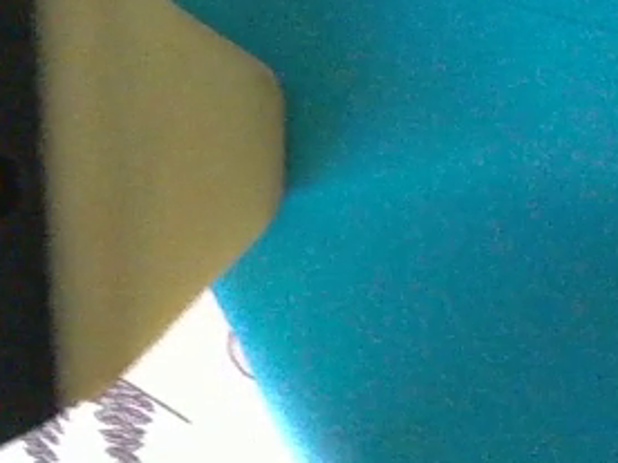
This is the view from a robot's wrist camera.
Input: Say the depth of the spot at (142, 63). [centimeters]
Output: 6.7cm
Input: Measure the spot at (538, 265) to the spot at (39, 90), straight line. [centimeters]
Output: 5.0cm
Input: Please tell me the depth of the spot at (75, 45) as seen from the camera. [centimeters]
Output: 6.2cm
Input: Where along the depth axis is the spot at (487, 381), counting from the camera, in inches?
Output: 3.6in
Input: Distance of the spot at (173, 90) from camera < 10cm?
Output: Yep
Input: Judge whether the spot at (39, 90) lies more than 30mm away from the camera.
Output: Yep
